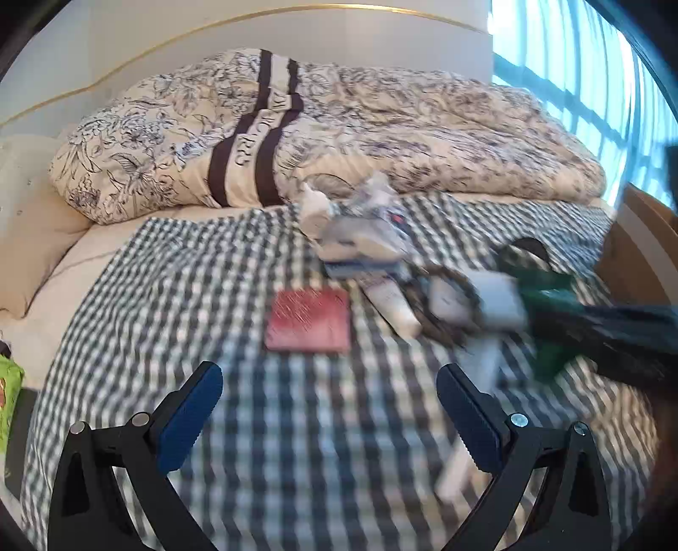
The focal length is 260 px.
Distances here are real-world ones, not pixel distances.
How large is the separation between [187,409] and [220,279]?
205 millimetres

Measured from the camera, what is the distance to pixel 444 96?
531 millimetres

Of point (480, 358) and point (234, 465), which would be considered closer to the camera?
point (234, 465)

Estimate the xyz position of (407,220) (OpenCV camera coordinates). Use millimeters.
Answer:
(103, -93, 327)

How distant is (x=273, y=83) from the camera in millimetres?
527

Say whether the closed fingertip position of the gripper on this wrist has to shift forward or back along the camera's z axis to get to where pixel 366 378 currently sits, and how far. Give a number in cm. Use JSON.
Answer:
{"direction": "forward", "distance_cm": 4.5}

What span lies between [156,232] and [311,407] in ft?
1.204

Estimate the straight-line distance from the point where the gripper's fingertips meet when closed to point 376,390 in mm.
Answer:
61

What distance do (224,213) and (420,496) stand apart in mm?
435

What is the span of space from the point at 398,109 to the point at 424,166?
315mm

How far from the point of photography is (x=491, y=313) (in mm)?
186

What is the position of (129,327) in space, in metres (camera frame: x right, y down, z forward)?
(-0.208, 0.039, 0.212)

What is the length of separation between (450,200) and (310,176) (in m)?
0.218

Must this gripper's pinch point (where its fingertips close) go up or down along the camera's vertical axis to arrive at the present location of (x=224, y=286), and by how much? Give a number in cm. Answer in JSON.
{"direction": "up", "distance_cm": 3.8}

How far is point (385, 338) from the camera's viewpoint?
19.8 centimetres

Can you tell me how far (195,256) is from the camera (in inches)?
11.58

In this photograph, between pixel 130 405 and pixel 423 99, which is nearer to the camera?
pixel 130 405

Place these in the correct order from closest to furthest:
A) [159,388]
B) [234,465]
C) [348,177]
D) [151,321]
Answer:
[234,465] → [159,388] → [151,321] → [348,177]

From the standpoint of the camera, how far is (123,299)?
0.800ft

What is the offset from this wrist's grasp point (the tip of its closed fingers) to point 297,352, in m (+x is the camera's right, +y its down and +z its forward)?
(-0.024, 0.013, 0.066)

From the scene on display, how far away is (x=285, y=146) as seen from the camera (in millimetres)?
402

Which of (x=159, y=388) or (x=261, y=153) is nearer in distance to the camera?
(x=159, y=388)

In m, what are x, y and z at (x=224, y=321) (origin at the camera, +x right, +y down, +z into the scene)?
(-0.095, 0.029, 0.222)

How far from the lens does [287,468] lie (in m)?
0.132

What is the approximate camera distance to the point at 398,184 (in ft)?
1.254

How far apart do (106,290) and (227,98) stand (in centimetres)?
54.1

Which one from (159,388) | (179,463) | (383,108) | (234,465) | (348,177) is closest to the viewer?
(179,463)
